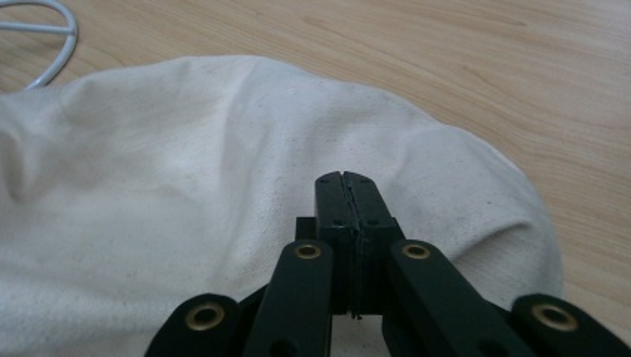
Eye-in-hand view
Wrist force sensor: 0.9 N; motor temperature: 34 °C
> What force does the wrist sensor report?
The wrist force sensor reports 0.9 N.
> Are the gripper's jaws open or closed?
Closed
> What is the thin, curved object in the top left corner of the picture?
A white cable
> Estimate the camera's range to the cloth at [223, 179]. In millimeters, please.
About 165 millimeters.
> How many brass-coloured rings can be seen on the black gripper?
Four
